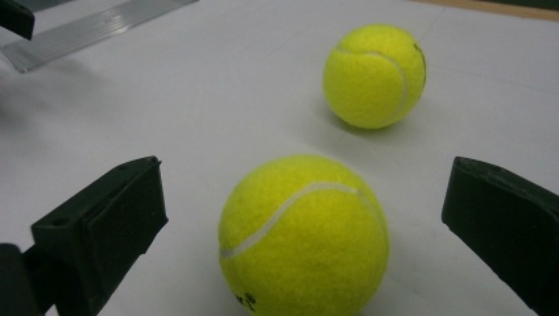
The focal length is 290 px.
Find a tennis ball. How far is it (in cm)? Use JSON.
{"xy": [303, 229], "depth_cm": 8.5}
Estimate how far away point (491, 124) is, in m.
0.20
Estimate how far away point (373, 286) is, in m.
0.10
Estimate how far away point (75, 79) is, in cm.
27.9
